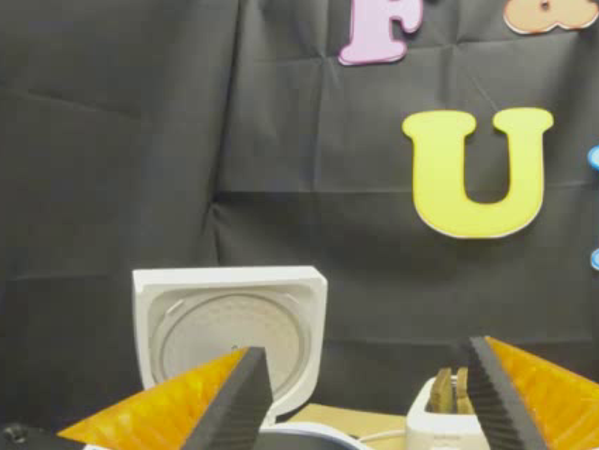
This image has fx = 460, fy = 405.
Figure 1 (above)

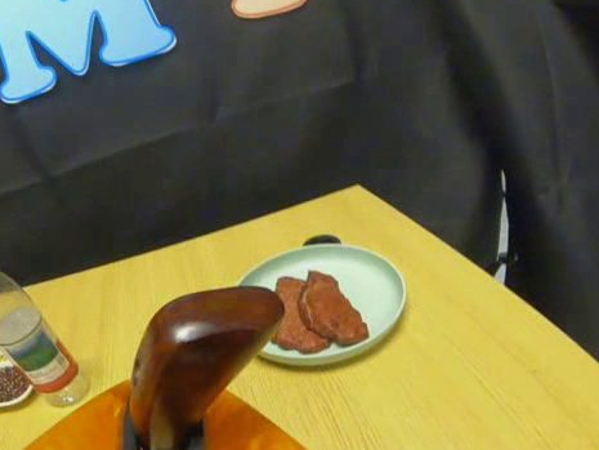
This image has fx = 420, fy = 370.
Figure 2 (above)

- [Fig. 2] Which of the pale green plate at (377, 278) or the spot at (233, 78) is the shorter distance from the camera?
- The pale green plate at (377, 278)
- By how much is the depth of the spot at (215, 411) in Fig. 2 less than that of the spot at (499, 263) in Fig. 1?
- 77.3 cm
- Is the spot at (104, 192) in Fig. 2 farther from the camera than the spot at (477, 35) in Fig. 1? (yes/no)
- No
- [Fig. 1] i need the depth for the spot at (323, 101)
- About 112.1 cm
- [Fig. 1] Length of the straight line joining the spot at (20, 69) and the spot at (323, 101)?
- About 74.5 cm
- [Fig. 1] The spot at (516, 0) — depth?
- About 88.3 cm
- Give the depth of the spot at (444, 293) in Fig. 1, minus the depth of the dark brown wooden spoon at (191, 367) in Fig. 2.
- 86.1 cm
